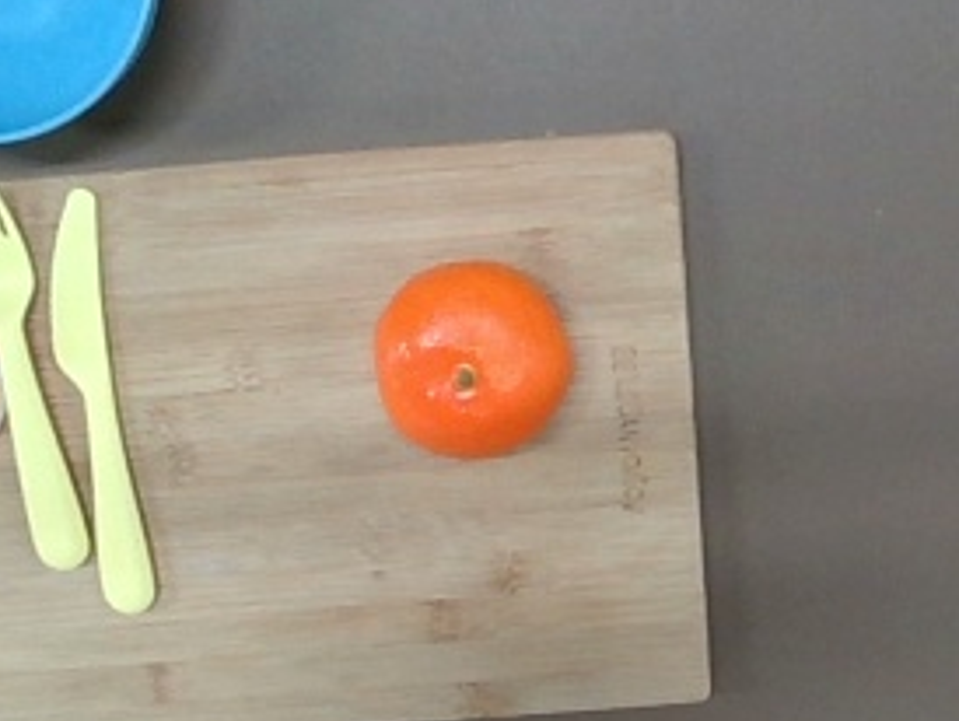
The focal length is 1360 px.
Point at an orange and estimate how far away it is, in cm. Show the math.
Position in the image: (474, 348)
Endpoints: (376, 358), (572, 358)
Size in pixels = 572 - 376 = 196 px
True size ~ 7.2 cm
Distance from the camera = focal length * true size / size in pixels = 1360 * 7.2 / 196 = 50.0 cm
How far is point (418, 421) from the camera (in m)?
0.501
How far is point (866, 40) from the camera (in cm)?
53.9
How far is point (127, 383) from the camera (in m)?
0.546
